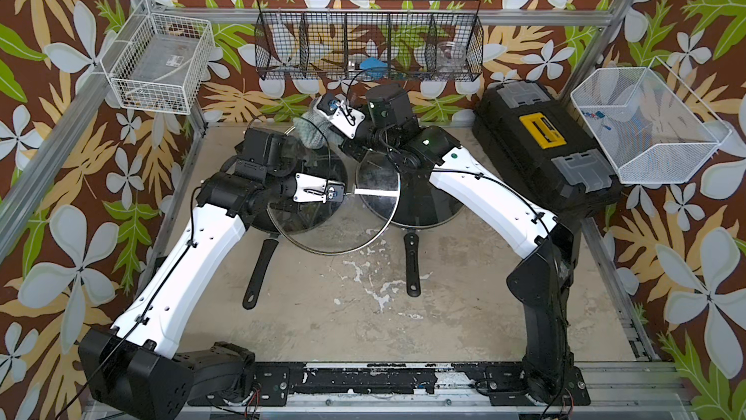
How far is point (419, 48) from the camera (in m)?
1.013
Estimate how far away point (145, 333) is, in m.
0.400
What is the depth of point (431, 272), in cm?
91.4
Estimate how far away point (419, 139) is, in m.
0.587
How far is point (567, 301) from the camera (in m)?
0.577
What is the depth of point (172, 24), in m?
0.937
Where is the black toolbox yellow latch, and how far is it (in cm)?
(538, 141), 95.0 cm
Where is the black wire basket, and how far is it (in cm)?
(334, 38), 101.2 cm
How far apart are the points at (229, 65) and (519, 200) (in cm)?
90.3
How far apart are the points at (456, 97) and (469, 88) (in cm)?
5.0
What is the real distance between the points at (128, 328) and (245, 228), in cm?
17.7
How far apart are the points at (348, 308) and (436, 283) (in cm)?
22.2
